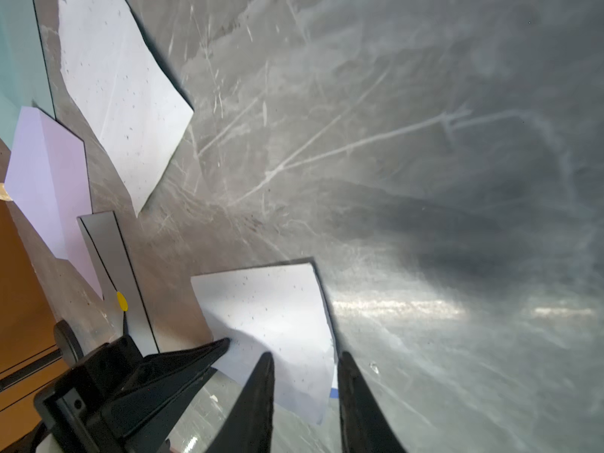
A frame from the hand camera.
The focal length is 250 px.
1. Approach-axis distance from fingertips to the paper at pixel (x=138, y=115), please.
Approx. 0.152 m
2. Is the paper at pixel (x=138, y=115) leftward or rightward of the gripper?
Left
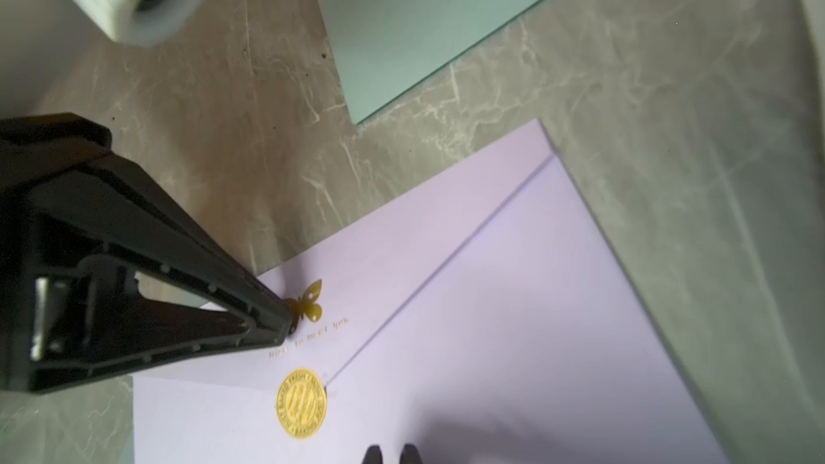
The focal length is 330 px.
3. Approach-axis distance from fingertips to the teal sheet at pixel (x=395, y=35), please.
Approx. 0.115 m
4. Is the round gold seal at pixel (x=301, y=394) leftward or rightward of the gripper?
Left
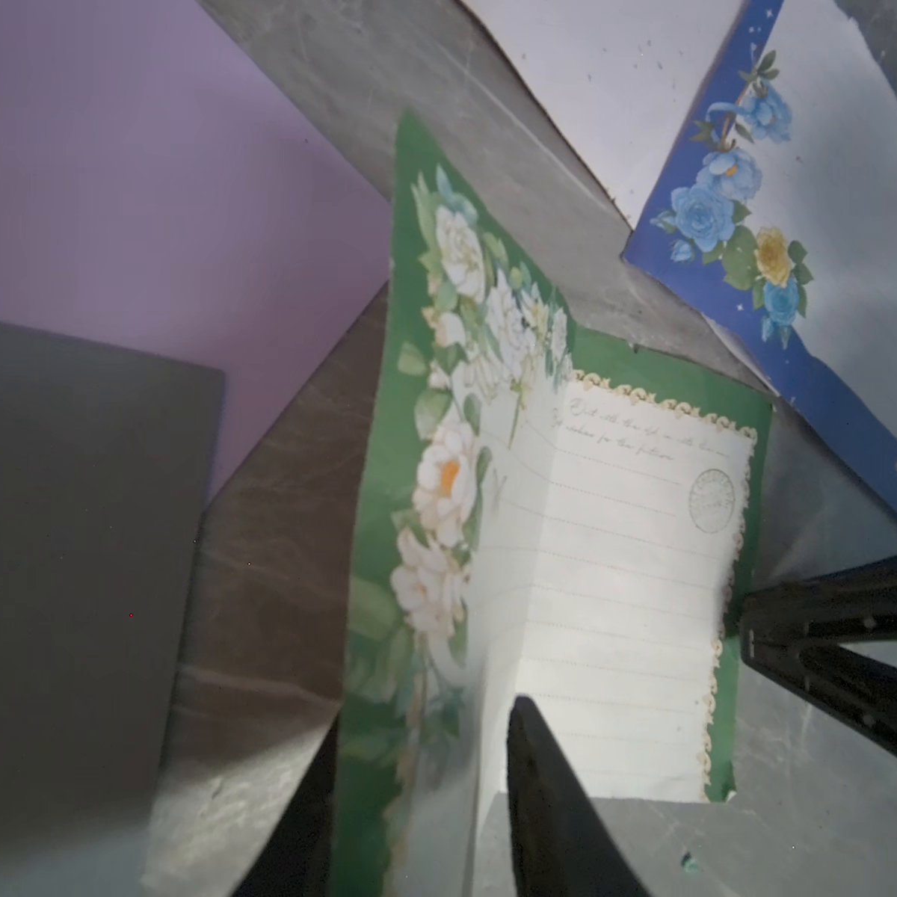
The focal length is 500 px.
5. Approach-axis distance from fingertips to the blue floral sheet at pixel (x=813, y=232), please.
Approx. 0.132 m
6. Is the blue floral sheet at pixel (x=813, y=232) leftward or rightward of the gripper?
Right
